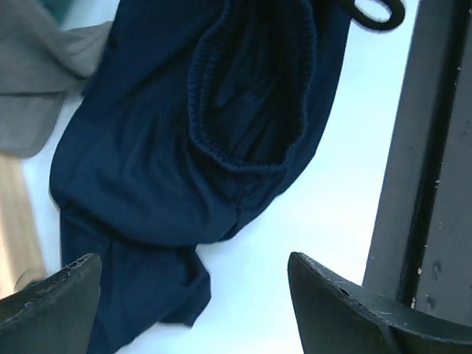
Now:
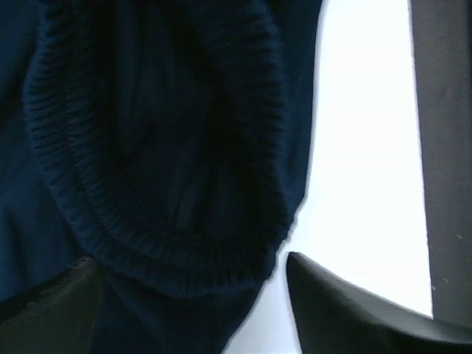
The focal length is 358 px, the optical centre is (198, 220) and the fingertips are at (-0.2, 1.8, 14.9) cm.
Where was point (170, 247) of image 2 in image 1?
[230, 159]
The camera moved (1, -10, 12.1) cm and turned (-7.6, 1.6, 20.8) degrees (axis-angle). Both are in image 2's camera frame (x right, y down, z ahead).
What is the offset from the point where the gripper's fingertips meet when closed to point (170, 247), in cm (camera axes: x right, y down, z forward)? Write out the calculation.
Match in image 1: (230, 159)
Lens distortion: small
With the camera's turn undone = (230, 159) rotated by (7.6, -1.6, -20.8) degrees = (188, 104)
Parallax in y = 104 - 247 = -143 px
Pixels from centre = 104 - 220 = -116 px
Depth = (focal length * move down - pixels from centre * move ahead) / parallax = (358 * (-10) - (-116) * 12.1) / (-143) = (-3580 - (-1403.6)) / (-143) = -2176.4 / (-143) = 15.2 cm
Right of the camera = (x - centre x) * depth / focal length = (170 - 198) * 15.2 / 358 = -1.2 cm
Down from the camera = (y - centre y) * depth / focal length = (247 - 220) * 15.2 / 358 = 1.1 cm
Offset = (right, down, depth) - fingertips = (-1.2, 1.1, 15.2) - (-0.2, 1.8, 14.9) = (-1.0, -0.7, 0.3) cm
Between the fingers? maybe
